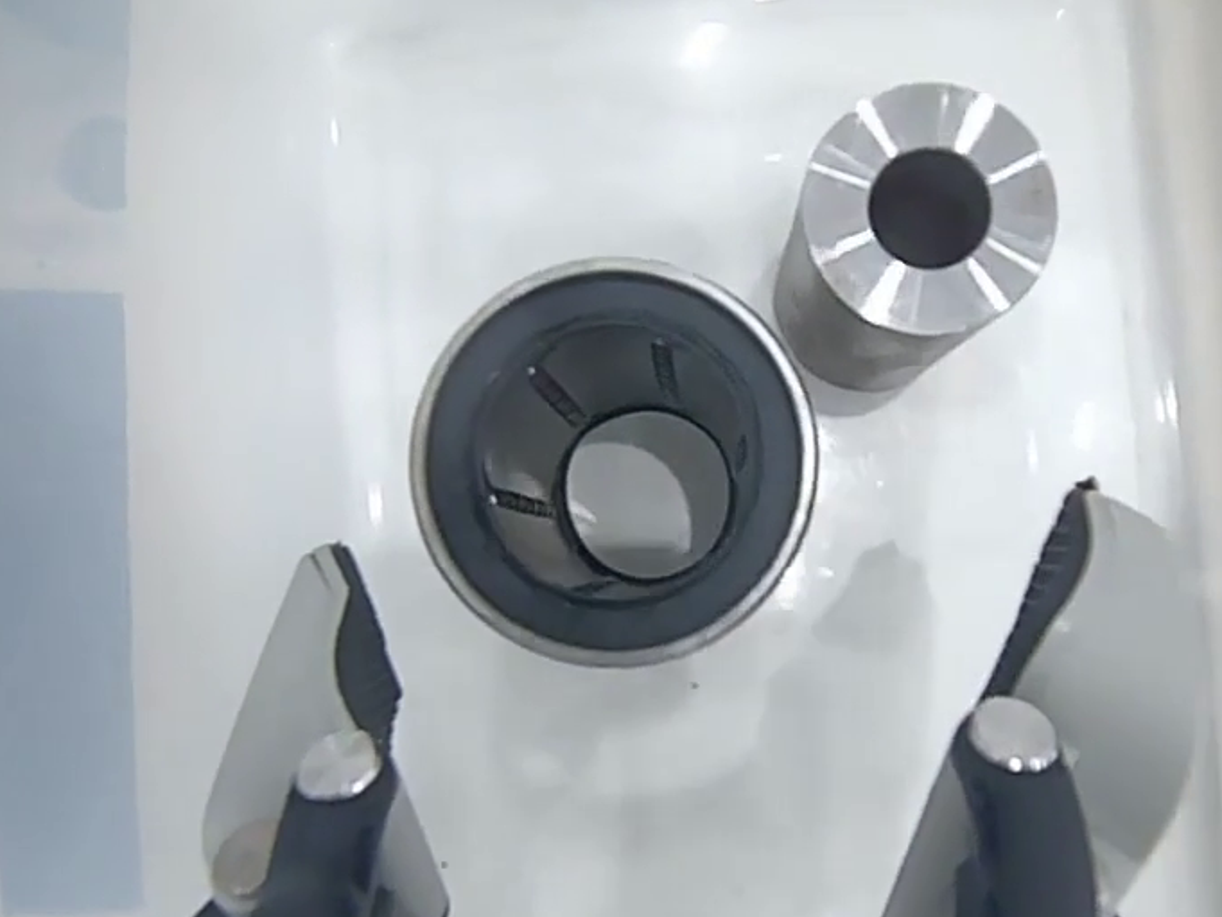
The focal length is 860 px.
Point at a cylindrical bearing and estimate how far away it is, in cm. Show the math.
Pixel: (923, 228)
Endpoints: (797, 207), (1038, 274)
Apparent size = sqrt((1038 - 797)^2 + (274 - 207)^2) = 250 px
True size: about 3.7 cm
Distance from the camera = focal length * true size / apparent size = 860 * 3.7 / 250 = 12.7 cm
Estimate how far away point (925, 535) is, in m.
0.176
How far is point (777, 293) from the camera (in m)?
0.170
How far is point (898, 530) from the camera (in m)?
0.176
